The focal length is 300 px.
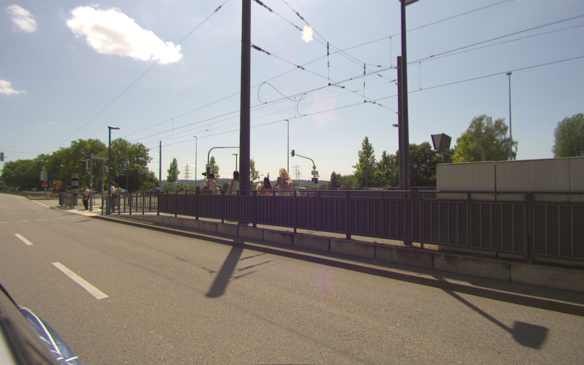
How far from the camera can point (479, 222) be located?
4544 millimetres

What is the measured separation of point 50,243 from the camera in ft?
28.3

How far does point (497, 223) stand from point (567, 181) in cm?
96

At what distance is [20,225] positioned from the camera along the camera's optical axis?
13.4m

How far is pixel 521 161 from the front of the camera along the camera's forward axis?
425 cm

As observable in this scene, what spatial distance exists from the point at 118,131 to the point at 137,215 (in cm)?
519

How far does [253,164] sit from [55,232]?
44.8 meters

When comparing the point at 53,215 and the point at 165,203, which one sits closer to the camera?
the point at 165,203

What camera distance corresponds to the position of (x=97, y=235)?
982 centimetres

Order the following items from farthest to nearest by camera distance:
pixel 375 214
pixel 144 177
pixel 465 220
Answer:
1. pixel 144 177
2. pixel 375 214
3. pixel 465 220

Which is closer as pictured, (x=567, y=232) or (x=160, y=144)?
(x=567, y=232)

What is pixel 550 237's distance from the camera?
398 centimetres

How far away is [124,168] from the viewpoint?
261ft

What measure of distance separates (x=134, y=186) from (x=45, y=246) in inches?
2996

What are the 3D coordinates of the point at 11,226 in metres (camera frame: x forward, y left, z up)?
(12.87, 11.72, -1.87)

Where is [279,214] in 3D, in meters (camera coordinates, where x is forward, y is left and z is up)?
(7.25, 0.18, -0.78)

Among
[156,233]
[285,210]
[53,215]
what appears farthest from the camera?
[53,215]

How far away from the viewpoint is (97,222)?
1388cm

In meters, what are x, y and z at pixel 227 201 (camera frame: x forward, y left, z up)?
(8.71, 1.72, -0.55)

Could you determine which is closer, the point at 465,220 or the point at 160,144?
the point at 465,220

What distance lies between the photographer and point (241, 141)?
8.89 meters

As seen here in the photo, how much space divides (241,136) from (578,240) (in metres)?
7.40

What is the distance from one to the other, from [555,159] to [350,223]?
125 inches
